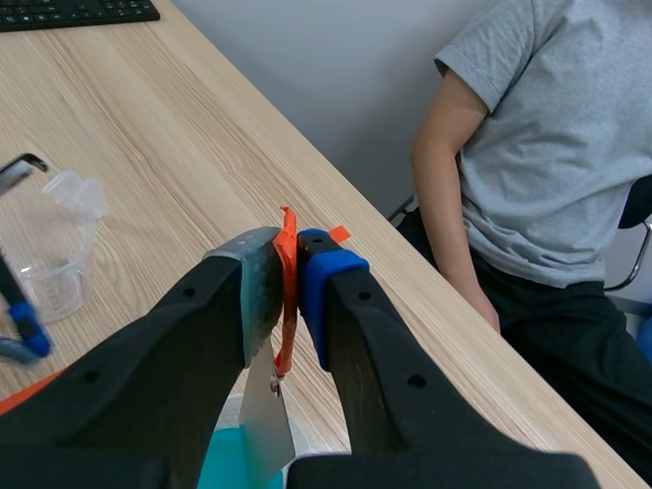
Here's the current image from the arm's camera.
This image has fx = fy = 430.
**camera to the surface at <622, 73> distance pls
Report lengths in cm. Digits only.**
65.8

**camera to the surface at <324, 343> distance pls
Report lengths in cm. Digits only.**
10.7

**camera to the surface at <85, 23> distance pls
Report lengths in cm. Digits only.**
63.4

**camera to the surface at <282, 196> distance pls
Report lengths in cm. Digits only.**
54.4

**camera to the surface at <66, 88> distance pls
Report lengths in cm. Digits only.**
55.2

